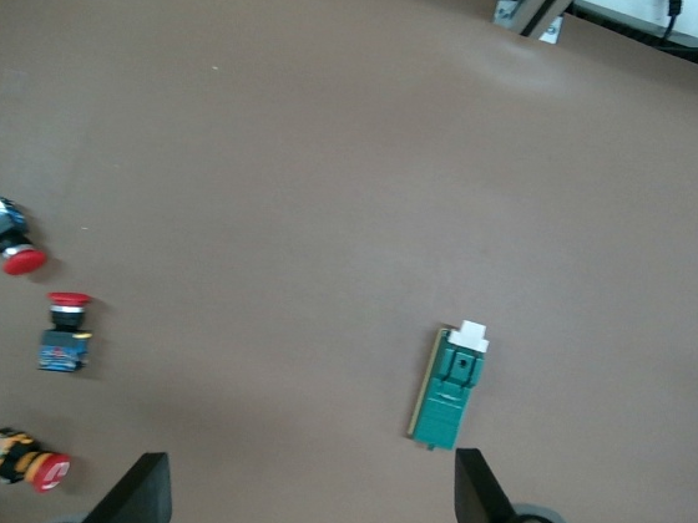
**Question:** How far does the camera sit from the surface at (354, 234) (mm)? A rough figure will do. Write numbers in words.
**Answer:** five hundred thirty-one millimetres

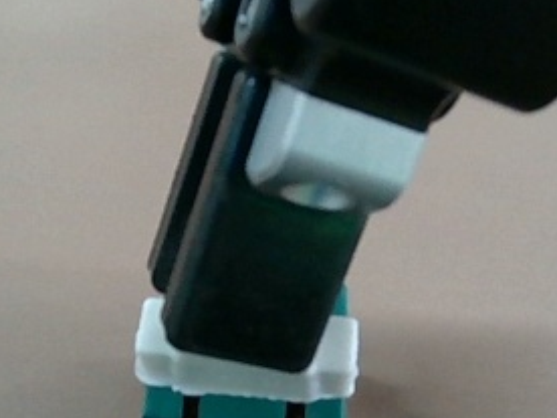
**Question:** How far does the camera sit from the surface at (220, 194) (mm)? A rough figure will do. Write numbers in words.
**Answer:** one hundred ten millimetres

